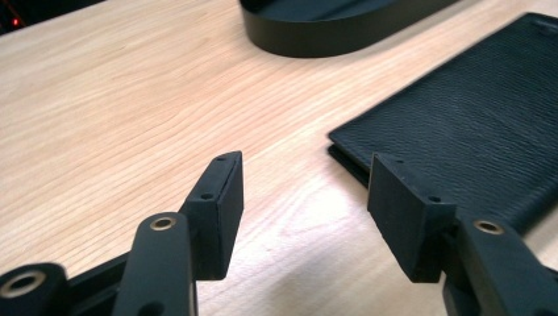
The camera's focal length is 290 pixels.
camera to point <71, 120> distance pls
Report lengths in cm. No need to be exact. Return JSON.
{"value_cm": 23}
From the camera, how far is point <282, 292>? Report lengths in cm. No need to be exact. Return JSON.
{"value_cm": 12}
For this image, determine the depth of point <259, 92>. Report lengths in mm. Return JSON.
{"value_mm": 218}
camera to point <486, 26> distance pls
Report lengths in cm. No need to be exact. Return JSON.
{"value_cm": 24}
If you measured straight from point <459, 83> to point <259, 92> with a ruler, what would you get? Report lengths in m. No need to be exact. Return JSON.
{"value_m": 0.13}
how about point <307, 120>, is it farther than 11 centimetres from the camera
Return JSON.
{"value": true}
